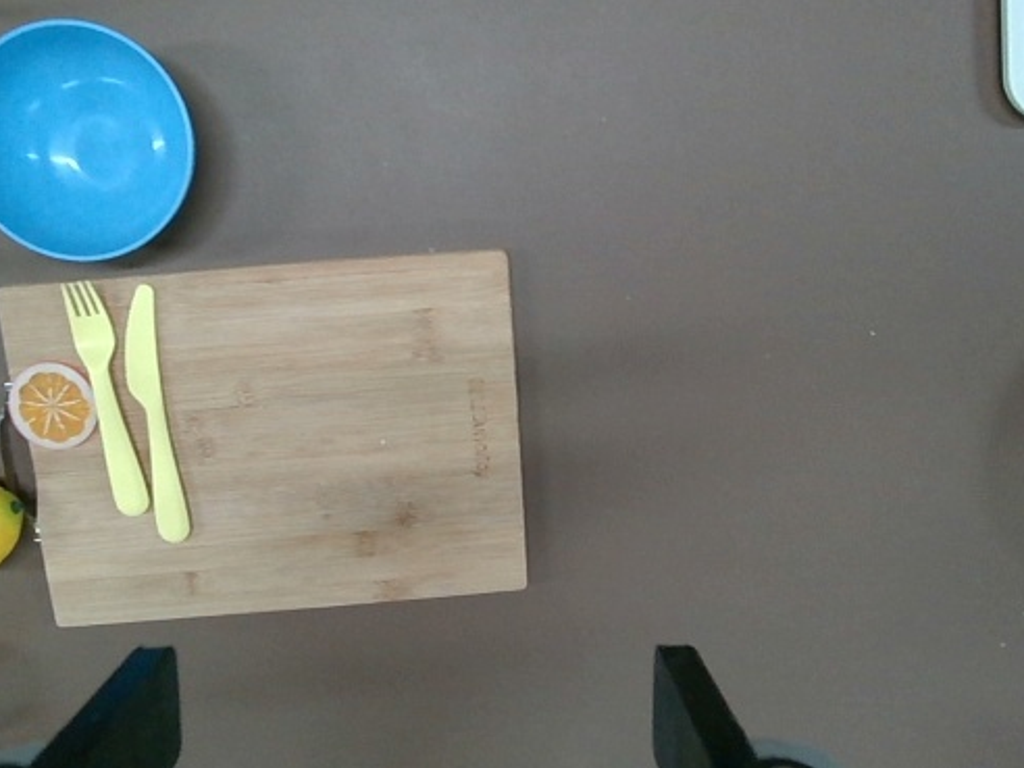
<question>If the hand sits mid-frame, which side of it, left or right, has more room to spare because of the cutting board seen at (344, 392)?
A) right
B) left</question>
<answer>A</answer>
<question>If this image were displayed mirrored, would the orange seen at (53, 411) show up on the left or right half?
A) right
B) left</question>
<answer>A</answer>
